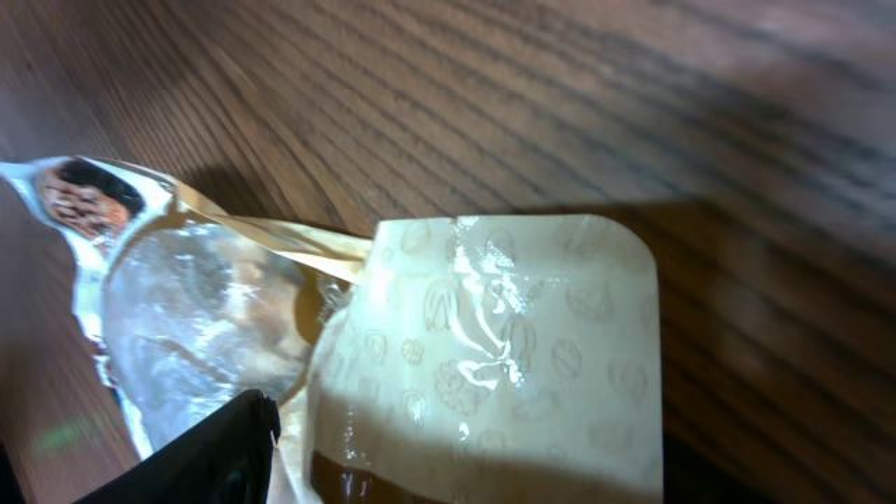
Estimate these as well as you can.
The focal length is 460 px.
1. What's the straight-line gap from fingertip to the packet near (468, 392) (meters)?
0.015
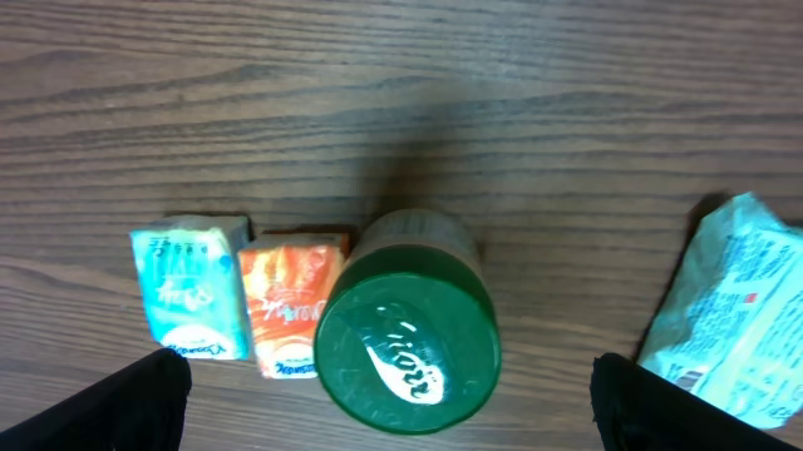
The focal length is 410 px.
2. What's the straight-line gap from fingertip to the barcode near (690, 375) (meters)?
0.185
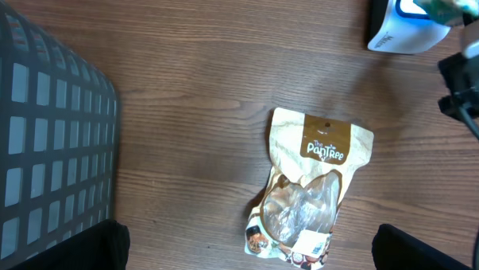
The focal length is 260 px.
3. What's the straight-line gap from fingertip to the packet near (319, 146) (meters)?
0.277
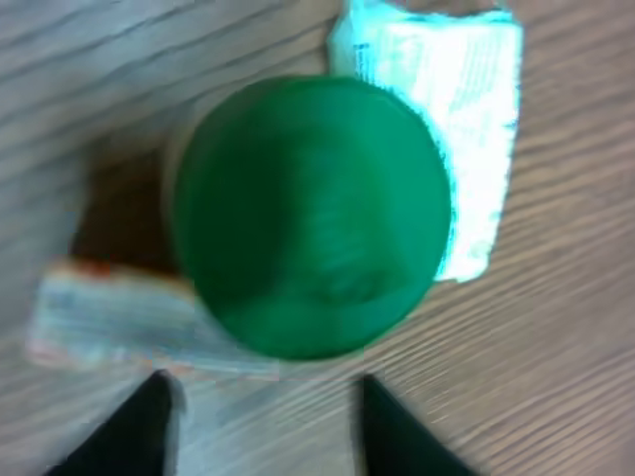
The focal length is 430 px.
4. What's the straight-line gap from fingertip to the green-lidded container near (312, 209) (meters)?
0.041
